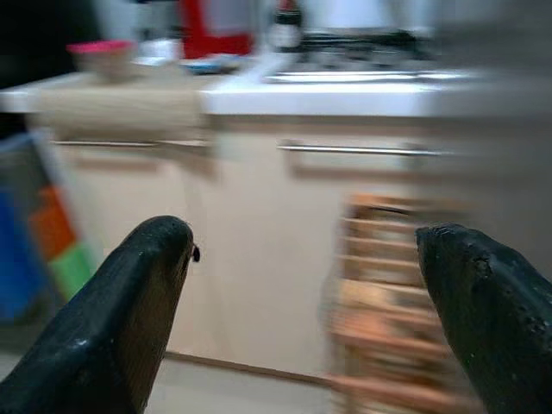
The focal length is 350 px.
> What's the distance to pixel 175,123 from the camera position?
(A) 0.564 metres (B) 0.342 metres
A
> Pixel 166,150 is how far from pixel 159,100?
(A) 0.155 metres (B) 0.095 metres (C) 0.254 metres
B
> How far from the camera would you say pixel 119,310 is?
(A) 0.009 metres (B) 0.033 metres (C) 0.017 metres (D) 0.061 metres
D
> Figure out the depth difference between pixel 159,100 and the closer pixel 140,266
(A) 0.244 metres (B) 0.345 metres (C) 0.488 metres
C
